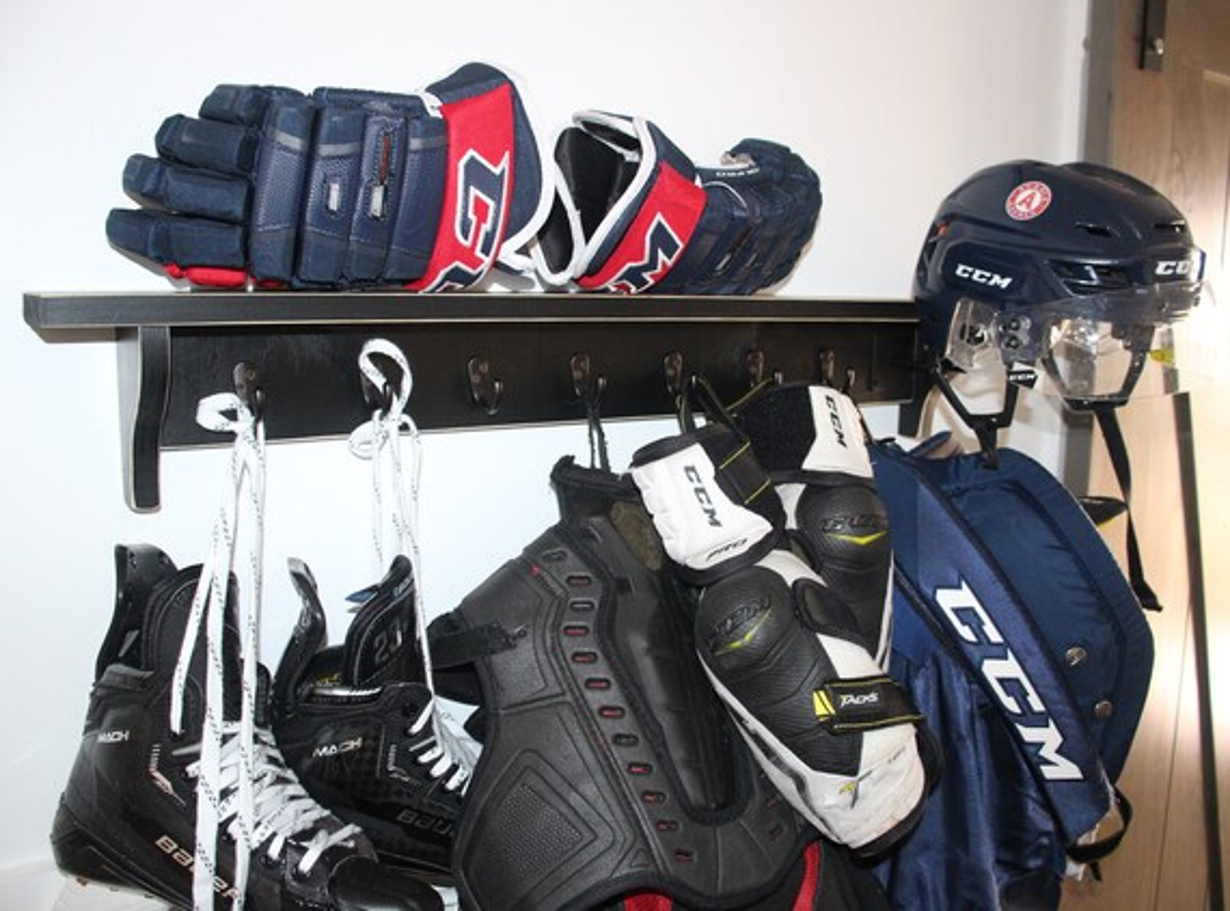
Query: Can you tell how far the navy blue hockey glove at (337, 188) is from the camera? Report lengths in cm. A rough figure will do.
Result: Approx. 88 cm.
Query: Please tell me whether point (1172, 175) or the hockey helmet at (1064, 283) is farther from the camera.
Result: Point (1172, 175).
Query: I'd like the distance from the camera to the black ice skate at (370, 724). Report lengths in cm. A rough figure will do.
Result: Approx. 96 cm.
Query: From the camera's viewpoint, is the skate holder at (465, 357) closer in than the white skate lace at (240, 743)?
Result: Nope.
